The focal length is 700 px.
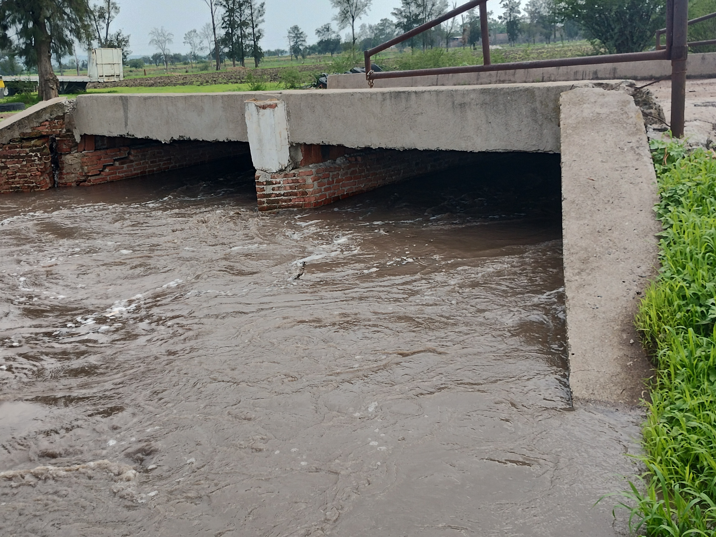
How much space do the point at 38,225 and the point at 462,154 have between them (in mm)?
5901

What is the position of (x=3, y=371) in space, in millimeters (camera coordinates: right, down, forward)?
(-2173, 636, 4203)

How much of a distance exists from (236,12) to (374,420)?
158 ft

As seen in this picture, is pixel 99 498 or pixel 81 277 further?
pixel 81 277

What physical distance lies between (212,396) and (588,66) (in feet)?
34.1

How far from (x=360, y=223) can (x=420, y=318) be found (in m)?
2.94

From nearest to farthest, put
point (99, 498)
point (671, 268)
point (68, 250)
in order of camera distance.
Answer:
point (99, 498) → point (671, 268) → point (68, 250)

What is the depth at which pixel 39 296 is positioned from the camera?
557 cm

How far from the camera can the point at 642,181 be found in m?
4.83

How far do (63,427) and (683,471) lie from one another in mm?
2832

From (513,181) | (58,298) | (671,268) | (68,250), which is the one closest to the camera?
(671,268)

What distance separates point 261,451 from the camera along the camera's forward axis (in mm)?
3206

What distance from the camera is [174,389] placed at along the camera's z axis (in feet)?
12.6

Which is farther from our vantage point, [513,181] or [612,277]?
[513,181]

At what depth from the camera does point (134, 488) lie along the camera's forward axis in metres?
2.96

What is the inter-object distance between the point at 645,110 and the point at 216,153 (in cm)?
805

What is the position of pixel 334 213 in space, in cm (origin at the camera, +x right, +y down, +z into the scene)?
(-26, -62, 793)

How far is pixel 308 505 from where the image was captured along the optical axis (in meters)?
2.82

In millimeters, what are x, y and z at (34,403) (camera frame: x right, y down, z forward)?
(-1786, 745, 3787)

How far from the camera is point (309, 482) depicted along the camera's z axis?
116 inches

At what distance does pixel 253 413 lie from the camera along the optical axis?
3.53 metres

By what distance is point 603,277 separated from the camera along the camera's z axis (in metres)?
4.07

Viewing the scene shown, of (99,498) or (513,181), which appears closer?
(99,498)
